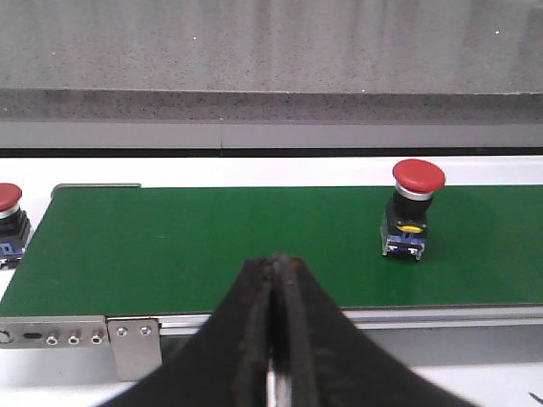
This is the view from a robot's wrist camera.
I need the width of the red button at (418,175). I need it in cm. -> roughly 3.7 cm
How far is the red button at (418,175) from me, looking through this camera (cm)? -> roughly 35.1 cm
